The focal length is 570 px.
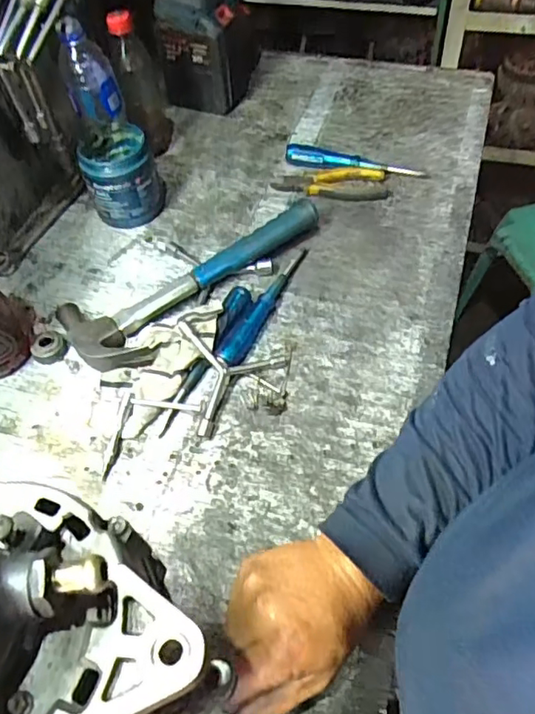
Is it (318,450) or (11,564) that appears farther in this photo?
(318,450)

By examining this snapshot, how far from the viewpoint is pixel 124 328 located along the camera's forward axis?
2.101ft

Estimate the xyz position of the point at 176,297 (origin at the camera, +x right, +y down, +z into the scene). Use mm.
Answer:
(-104, -68, 649)

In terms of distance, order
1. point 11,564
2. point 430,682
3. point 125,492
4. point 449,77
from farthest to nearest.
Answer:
point 449,77
point 125,492
point 430,682
point 11,564

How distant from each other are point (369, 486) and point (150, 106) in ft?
2.239

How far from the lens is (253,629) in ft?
1.152

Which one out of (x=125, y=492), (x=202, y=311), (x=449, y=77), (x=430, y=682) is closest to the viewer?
(x=430, y=682)

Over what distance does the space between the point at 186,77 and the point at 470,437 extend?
28.17 inches

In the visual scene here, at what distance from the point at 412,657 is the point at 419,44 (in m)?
1.645

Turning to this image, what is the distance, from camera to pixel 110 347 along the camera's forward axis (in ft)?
2.011

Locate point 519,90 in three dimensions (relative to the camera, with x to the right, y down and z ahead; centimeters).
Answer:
(64.4, -68.0, 145.1)

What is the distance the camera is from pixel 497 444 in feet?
1.257

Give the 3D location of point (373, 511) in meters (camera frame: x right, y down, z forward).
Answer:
(0.073, 0.106, 0.390)

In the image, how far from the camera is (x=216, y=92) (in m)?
0.848

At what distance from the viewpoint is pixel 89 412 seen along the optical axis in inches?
23.71

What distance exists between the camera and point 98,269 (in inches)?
28.27

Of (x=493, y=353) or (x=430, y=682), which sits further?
(x=493, y=353)

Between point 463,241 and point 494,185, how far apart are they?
89.5cm

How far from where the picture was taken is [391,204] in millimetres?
755

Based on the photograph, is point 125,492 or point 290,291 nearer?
point 125,492

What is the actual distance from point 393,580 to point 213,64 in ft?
2.361

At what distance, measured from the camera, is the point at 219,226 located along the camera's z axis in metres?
0.751

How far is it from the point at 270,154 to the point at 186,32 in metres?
0.198
